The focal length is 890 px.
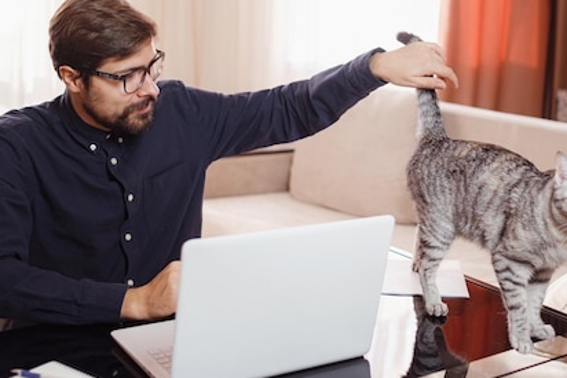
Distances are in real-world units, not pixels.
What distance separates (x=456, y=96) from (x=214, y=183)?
138 centimetres

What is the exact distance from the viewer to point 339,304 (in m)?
1.22

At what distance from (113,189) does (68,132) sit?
0.13 meters

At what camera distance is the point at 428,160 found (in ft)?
4.77

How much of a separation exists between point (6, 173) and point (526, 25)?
3.31 meters

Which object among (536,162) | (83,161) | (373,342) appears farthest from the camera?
(536,162)

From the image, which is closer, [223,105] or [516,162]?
[516,162]

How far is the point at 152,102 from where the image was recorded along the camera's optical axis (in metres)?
1.65

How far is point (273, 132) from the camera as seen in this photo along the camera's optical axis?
6.26 ft

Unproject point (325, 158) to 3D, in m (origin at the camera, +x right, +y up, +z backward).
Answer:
(0.16, 0.11, -3.33)

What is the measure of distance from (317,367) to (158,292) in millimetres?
254

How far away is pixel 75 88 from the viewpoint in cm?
162

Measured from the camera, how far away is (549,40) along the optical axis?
446cm

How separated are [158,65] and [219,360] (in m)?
0.71

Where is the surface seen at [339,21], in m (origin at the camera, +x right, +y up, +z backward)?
(0.25, 0.75, -3.95)

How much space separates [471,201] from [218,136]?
662 mm

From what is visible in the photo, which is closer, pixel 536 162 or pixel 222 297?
pixel 222 297

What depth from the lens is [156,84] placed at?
1.71 metres

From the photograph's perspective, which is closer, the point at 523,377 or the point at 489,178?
the point at 489,178

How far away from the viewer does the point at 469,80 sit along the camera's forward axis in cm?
418

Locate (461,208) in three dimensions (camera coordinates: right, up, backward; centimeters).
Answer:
(28, -3, -141)

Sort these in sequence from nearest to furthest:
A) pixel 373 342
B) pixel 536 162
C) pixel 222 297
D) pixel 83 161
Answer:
pixel 222 297 → pixel 373 342 → pixel 83 161 → pixel 536 162

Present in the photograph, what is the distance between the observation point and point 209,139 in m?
1.87
